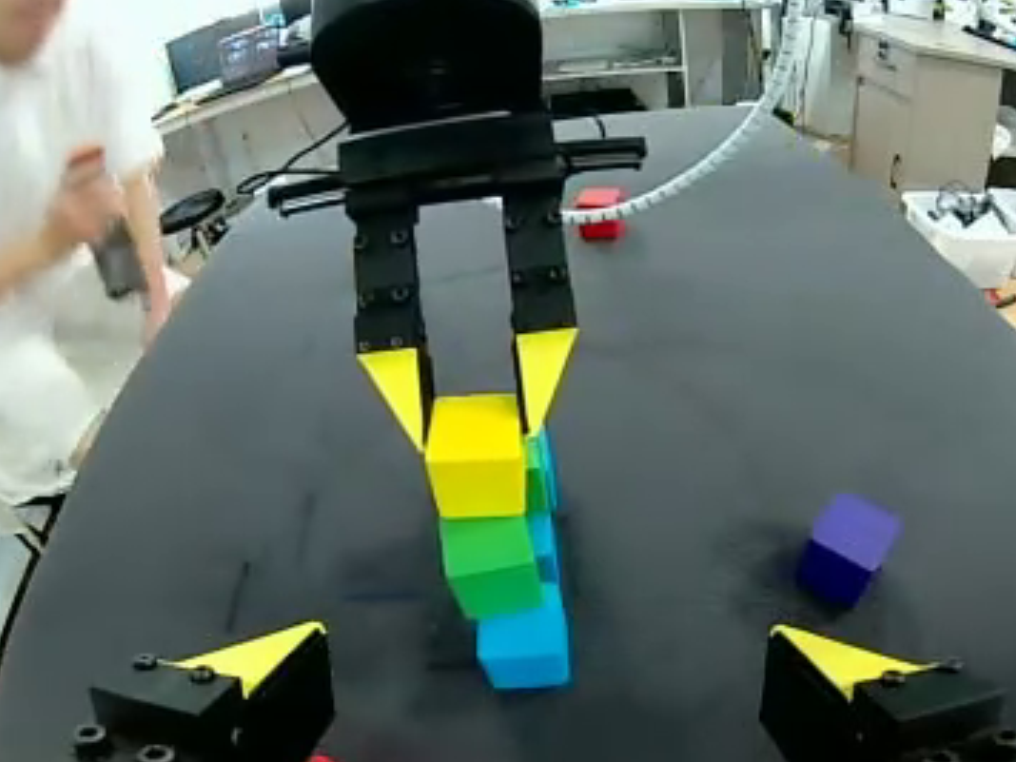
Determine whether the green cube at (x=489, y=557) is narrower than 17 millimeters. No
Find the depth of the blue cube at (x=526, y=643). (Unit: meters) 0.203 meters
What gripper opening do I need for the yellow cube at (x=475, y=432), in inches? 1.2 inches
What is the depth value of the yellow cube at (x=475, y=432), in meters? 0.197 meters
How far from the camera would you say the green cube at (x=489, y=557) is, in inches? 7.7 inches
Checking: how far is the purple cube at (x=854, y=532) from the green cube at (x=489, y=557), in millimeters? 144 millimeters
